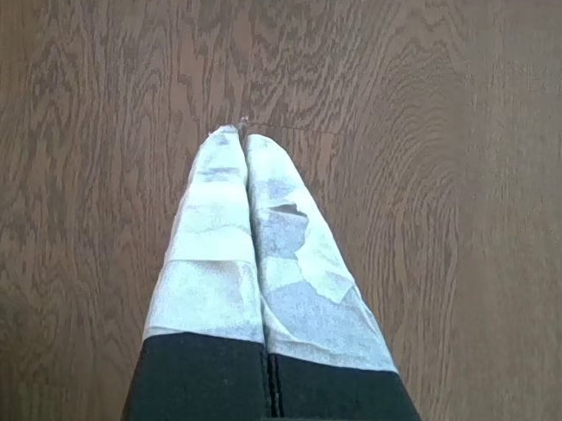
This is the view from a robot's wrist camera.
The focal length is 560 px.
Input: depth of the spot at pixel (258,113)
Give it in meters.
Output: 0.676 m
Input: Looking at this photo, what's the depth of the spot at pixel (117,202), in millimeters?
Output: 631 mm
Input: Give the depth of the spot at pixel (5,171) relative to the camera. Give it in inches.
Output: 23.9 in
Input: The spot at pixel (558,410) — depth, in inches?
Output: 28.6 in
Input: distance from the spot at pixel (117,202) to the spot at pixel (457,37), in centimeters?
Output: 47.1 cm
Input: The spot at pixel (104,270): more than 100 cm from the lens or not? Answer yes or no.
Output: no
